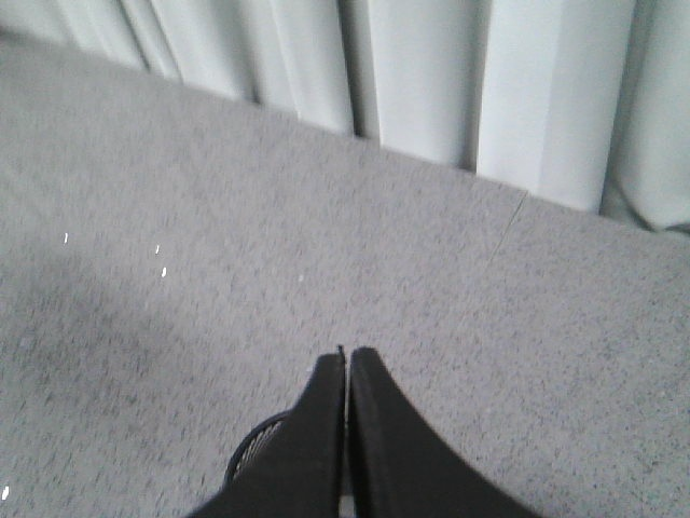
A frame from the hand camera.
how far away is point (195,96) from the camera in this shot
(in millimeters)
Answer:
707 mm
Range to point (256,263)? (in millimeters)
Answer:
524 mm
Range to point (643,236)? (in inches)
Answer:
19.6 in
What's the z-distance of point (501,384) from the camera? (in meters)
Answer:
0.423 m
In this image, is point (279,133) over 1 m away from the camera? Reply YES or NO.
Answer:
NO
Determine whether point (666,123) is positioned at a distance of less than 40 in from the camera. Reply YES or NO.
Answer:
YES
